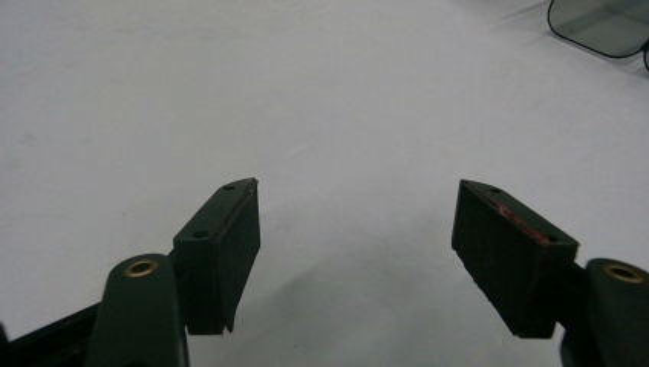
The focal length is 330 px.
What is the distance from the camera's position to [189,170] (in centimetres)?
15.6

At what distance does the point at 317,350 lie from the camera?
10.5 centimetres

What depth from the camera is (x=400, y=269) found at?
0.121 meters

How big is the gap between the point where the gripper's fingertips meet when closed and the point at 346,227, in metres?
0.022

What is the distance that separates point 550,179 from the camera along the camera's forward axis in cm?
14.5

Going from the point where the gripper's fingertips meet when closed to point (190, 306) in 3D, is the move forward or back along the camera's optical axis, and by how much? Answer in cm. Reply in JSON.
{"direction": "back", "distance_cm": 4.4}

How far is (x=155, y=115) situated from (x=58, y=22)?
0.543 ft

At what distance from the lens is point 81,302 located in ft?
0.387

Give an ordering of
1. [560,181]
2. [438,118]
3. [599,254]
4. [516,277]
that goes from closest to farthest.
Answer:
[516,277] < [599,254] < [560,181] < [438,118]

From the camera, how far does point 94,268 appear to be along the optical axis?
0.126 meters

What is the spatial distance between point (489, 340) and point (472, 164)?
7.7 cm

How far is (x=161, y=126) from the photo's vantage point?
17.7 centimetres

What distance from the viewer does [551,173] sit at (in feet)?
0.483

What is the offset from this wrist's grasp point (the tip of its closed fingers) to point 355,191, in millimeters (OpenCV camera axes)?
(4, -4, 31)

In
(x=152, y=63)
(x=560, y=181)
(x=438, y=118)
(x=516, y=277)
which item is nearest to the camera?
(x=516, y=277)

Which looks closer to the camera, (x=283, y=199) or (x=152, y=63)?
(x=283, y=199)

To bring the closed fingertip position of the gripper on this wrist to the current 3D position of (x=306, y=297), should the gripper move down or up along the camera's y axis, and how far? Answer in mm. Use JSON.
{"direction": "down", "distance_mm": 32}

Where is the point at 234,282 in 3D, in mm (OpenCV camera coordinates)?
(-21, 23, 77)

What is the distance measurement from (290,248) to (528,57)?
0.630 feet

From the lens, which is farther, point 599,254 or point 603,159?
point 603,159

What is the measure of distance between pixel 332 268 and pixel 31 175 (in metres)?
0.152

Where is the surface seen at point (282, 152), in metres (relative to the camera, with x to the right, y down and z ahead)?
(-0.021, -0.015, 0.162)

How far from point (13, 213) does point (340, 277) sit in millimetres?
145

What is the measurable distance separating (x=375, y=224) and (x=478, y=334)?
0.051 m

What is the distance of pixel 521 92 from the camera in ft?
0.606

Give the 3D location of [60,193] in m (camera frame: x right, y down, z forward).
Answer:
(-0.120, 0.004, 0.150)

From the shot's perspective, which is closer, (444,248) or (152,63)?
(444,248)
